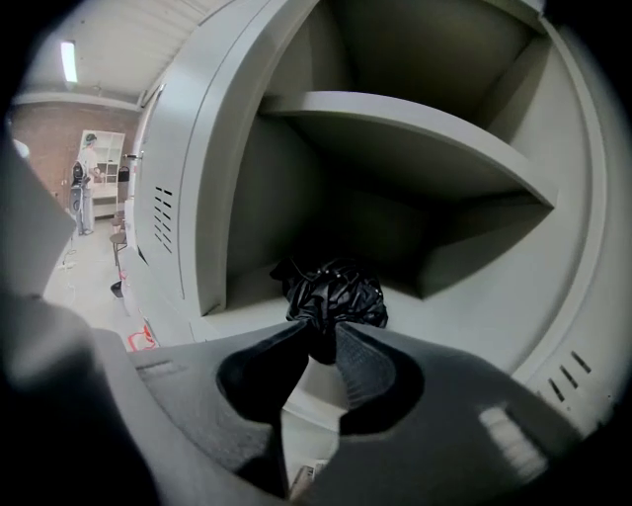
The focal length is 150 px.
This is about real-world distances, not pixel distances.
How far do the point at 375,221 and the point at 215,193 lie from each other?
42.9 cm

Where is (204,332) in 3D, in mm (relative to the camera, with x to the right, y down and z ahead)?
(-115, 85, 120)

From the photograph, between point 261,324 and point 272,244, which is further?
point 272,244

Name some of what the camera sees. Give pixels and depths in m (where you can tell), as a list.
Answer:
- shelf [415, 139]: 0.088 m
- black umbrella [331, 297]

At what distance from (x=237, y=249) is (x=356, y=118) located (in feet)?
0.56

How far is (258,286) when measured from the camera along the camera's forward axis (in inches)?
7.18

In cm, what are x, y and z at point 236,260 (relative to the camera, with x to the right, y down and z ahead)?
(-9.5, 1.3, 16.3)

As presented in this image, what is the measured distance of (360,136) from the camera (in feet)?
0.39

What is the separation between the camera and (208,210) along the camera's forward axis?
9.0 cm

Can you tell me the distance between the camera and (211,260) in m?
0.11

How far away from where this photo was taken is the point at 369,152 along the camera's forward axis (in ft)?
0.50

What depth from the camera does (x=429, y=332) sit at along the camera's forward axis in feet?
0.59

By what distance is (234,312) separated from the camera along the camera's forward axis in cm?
13.7

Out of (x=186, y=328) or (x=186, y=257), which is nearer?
(x=186, y=257)

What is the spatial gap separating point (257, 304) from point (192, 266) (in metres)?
0.08

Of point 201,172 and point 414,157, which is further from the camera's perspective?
point 414,157

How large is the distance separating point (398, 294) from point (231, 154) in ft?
1.13

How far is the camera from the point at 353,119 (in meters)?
0.09
